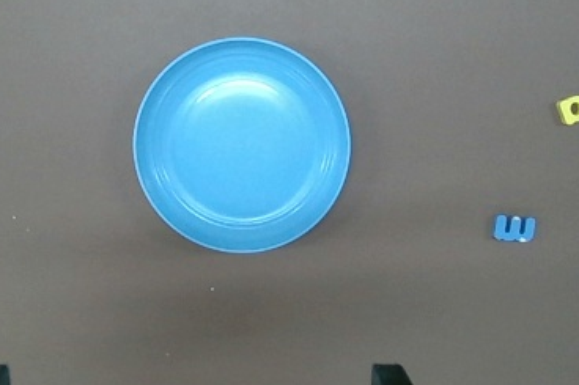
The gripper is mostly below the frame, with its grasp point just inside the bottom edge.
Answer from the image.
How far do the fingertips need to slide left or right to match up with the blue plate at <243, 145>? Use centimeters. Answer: 2.0 cm to the right, more or less.
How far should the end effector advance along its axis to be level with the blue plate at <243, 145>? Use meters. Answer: I'd say 0.414 m.
